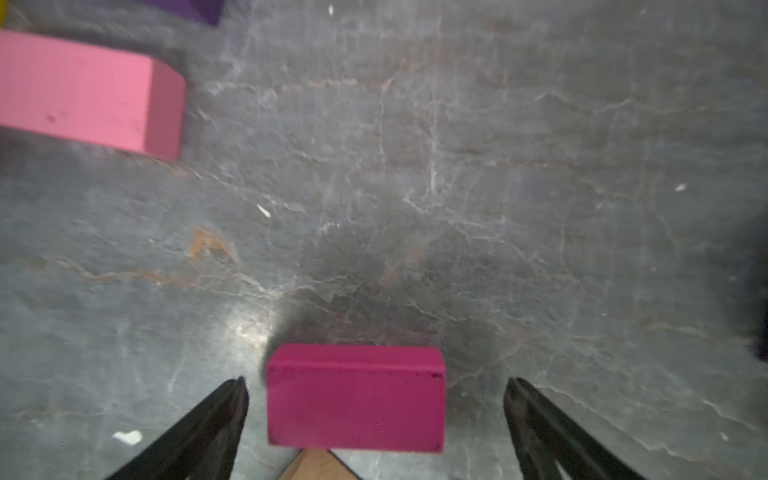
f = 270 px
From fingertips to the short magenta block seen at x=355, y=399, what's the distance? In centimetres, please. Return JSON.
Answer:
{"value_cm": 0.9}
